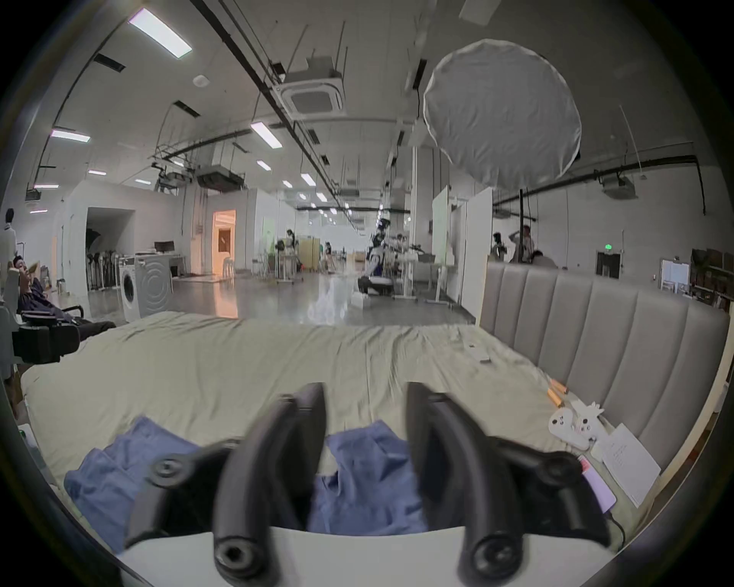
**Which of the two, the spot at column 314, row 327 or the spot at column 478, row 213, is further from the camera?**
spot at column 478, row 213

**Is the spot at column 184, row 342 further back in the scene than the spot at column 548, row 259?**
Nope

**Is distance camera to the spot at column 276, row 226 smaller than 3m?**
Nope

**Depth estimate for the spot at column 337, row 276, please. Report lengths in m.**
6.74

